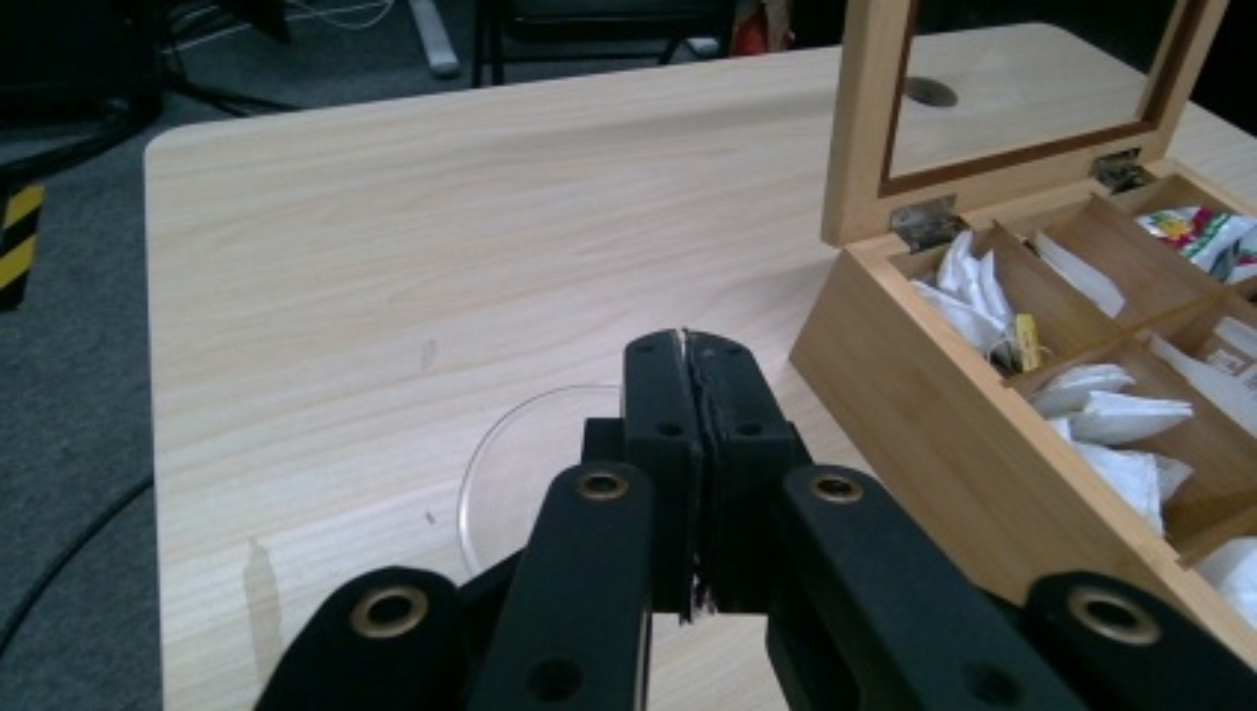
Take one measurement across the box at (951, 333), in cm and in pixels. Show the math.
Physical size ≈ 17.2 cm
Edge pixels: (801, 333), (1205, 333)
Size in pixels = 1205 - 801 = 404 px
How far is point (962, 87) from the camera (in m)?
0.272
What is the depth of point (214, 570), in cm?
22.8
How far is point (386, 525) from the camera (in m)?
0.245
